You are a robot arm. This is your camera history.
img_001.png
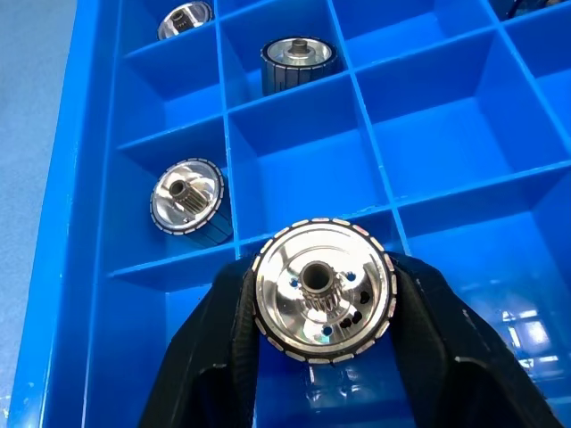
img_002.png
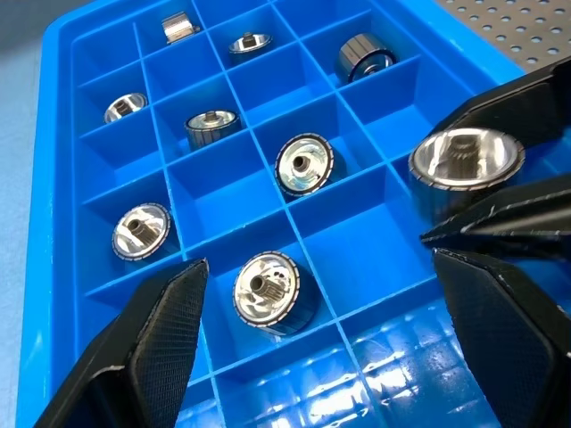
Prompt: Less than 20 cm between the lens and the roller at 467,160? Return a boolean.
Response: True

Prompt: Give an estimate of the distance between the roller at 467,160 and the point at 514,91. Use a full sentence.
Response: As the crow flies, the roller at 467,160 to the point at 514,91 is 3.4 cm.

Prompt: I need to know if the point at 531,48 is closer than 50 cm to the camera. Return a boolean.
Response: True

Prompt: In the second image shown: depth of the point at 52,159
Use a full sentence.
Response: The camera sees the point at 52,159 at a depth of 18.5 cm.

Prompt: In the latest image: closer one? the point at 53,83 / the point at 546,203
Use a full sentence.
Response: The point at 53,83 and the point at 546,203 differ in depth, and the closer of them is the point at 546,203.

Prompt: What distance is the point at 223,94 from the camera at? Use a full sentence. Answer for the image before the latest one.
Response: The picture puts the point at 223,94 at a depth of 14.4 cm.

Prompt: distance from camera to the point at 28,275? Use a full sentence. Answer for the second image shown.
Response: Looking through the camera, the point at 28,275 is about 15.3 cm away.

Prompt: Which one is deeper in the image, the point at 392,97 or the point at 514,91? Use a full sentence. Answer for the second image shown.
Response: Depth comparison of the point at 514,91 and the point at 392,97: the farther is the point at 392,97.

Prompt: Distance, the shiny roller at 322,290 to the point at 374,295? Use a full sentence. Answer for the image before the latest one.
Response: The estimated distance from the point at 374,295 to the shiny roller at 322,290 is 1.3 cm.

